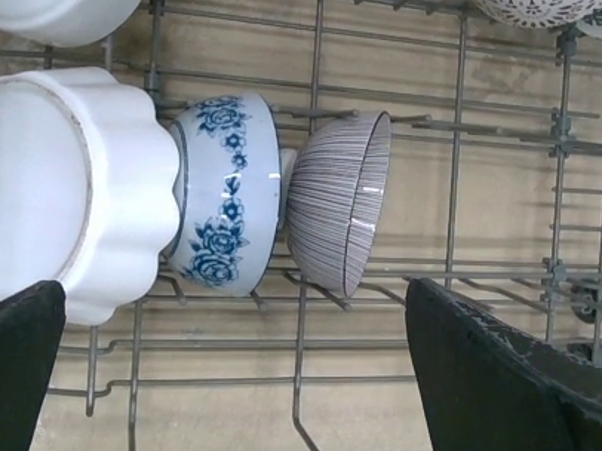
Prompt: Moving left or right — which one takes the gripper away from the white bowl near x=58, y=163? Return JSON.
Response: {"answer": "right"}

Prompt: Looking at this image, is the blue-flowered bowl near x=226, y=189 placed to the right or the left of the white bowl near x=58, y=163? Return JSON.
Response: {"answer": "right"}

